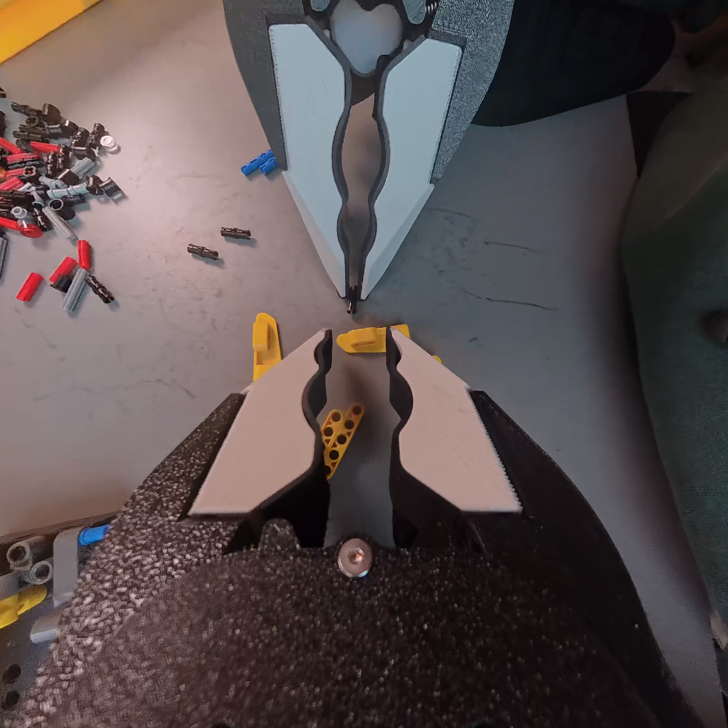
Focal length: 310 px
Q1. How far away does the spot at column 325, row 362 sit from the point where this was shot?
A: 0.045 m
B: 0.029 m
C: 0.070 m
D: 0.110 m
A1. D

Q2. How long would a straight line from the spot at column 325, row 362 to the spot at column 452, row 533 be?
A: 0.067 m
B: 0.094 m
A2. A

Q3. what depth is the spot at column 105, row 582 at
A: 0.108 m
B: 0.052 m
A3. B

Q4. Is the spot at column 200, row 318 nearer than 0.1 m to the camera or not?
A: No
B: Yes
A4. A

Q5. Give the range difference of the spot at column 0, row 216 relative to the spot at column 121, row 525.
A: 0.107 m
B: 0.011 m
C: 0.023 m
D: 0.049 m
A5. A

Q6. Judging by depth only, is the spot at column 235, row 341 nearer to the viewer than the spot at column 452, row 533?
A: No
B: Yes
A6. A

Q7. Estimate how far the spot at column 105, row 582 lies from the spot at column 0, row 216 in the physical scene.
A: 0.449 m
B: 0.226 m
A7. B

